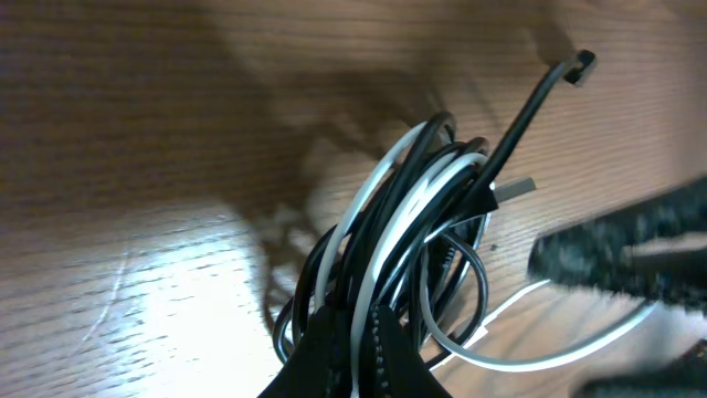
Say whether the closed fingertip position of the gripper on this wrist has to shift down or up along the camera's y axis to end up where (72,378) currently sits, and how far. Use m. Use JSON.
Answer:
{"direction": "down", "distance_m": 0.019}

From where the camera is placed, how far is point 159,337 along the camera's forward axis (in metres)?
0.115

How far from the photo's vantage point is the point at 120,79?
3.71 inches

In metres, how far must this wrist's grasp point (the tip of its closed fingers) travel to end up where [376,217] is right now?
0.030

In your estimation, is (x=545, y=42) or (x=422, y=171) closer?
(x=422, y=171)

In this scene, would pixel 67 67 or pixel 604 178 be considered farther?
pixel 604 178

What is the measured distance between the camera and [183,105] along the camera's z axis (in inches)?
4.06

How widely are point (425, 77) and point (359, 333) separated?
0.103 m

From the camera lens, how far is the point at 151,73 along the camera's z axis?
97mm

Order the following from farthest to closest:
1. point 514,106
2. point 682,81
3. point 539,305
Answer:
1. point 682,81
2. point 539,305
3. point 514,106

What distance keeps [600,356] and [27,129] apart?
0.399m

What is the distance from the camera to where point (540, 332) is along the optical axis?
0.246 metres

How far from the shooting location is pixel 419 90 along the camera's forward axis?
5.69 inches

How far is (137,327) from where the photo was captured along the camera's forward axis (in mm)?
111

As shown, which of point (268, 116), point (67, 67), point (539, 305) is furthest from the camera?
point (539, 305)

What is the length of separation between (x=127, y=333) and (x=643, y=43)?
31.1 centimetres

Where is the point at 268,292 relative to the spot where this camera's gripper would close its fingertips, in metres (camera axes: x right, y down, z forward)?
(-0.031, 0.000, 0.036)

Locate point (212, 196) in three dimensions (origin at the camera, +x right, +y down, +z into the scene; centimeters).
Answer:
(-4.5, -0.1, 11.3)

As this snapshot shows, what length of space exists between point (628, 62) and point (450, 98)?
15.2 centimetres

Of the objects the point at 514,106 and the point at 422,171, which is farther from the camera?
the point at 514,106

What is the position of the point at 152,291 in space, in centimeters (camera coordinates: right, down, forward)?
(-6.3, 2.9, 11.1)

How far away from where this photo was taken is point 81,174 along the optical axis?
0.310 feet

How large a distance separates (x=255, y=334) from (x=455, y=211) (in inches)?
3.40

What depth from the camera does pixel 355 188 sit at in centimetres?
14.0

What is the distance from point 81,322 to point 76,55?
7.3 cm

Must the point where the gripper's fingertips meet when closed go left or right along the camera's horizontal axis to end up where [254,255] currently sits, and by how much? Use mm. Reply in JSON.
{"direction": "left", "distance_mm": 35}

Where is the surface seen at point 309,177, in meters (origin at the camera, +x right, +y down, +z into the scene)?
(-0.017, -0.008, 0.129)
